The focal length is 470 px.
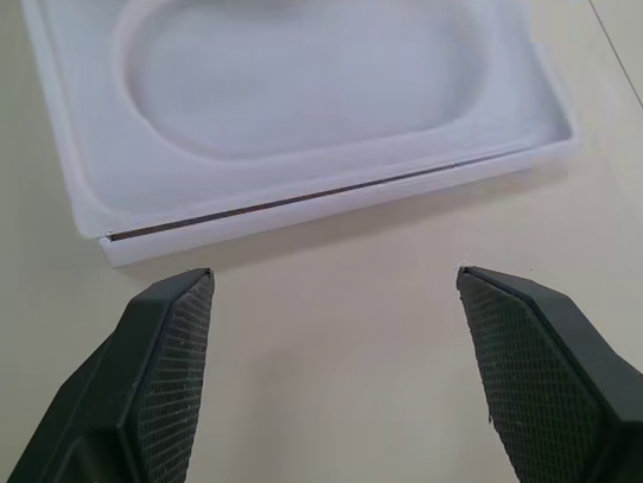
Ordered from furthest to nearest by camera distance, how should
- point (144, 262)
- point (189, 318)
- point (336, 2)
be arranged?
point (336, 2)
point (144, 262)
point (189, 318)

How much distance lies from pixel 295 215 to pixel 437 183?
0.209 feet

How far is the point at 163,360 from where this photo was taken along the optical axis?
66 millimetres

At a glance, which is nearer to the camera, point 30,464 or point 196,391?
point 30,464

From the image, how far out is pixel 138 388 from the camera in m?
0.059

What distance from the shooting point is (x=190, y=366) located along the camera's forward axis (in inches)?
3.17

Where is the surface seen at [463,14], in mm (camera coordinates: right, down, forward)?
(68, -109, 229)

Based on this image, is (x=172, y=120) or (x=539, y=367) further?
(x=172, y=120)

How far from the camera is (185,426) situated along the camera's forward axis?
7.6 cm

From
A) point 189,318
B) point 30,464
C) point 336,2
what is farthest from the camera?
point 336,2

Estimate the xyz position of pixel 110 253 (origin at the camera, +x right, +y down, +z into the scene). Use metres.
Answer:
(-0.061, 0.003, 0.133)

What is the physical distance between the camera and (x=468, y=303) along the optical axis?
0.101 meters

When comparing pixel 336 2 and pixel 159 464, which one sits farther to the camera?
pixel 336 2

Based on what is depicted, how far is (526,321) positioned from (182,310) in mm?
55

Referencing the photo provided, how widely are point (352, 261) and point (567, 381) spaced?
0.103 meters

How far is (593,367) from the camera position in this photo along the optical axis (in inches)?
2.51

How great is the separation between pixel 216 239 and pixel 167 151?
3.4 cm

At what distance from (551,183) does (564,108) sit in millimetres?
47

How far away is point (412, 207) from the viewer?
184 mm

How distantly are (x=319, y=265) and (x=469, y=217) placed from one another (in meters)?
0.071

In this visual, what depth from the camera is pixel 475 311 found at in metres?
0.096

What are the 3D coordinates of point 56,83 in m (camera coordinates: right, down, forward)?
(-0.085, -0.051, 0.146)

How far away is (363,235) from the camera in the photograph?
0.171 m
